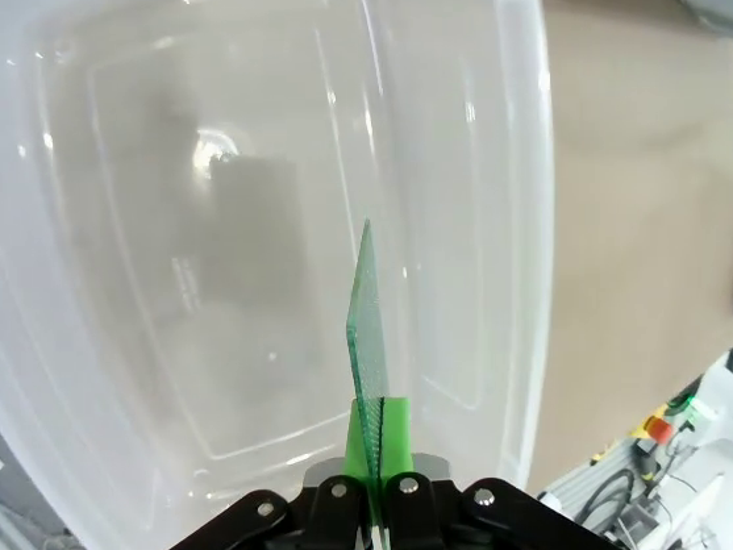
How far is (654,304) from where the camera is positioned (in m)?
0.418

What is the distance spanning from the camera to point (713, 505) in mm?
1058

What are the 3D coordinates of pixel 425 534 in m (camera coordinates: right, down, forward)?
(0.012, 0.052, 0.085)

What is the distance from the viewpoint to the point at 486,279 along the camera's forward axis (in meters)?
0.221

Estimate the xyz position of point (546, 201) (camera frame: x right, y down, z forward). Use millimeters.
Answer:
(69, -29, 174)

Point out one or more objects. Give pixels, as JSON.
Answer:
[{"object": "PCB", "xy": [369, 346]}]

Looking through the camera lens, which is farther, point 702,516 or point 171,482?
point 702,516

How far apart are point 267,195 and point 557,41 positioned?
21.1cm

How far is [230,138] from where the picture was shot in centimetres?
21.6

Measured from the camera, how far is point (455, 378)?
0.896 feet

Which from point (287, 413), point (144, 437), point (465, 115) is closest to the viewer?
point (465, 115)

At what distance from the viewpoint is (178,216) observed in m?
0.218

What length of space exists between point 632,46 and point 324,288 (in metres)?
0.294

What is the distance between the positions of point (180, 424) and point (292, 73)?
0.203 m

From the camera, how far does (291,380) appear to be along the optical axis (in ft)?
0.904

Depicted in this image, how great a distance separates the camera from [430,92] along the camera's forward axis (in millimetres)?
216

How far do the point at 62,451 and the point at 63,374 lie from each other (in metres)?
0.077

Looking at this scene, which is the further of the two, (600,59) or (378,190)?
(600,59)
